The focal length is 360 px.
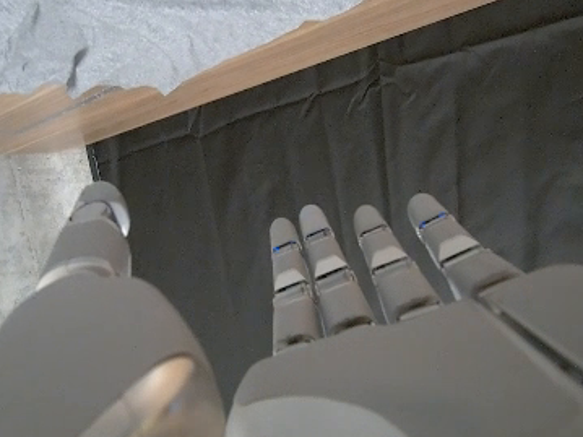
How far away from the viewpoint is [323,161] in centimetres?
69.1

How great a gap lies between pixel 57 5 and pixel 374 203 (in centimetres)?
52.1

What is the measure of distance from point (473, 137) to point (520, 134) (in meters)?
0.058

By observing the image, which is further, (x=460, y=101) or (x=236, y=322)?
(x=236, y=322)

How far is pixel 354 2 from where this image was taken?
0.380 m

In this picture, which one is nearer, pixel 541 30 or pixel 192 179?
pixel 541 30

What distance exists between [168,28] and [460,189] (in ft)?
1.575

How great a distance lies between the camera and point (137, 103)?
669mm

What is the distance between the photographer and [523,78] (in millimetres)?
568

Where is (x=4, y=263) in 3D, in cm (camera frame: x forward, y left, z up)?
(77.6, 68.6, -9.9)

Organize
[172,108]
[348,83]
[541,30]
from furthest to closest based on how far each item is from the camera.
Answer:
[172,108]
[348,83]
[541,30]

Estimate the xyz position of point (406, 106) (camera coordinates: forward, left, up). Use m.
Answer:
(0.627, -0.182, 0.165)

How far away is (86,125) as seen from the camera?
73.8cm

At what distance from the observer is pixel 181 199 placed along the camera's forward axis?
84.2cm

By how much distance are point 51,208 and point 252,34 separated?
764mm

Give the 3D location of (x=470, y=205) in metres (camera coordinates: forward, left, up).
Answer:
(0.610, -0.276, 0.016)

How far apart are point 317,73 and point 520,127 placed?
323 millimetres

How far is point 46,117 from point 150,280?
448mm

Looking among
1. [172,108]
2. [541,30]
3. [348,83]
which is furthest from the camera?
[172,108]

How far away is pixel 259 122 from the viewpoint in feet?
2.407

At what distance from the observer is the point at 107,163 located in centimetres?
92.9

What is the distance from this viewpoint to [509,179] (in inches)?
23.08

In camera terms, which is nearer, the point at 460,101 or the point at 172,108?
the point at 460,101
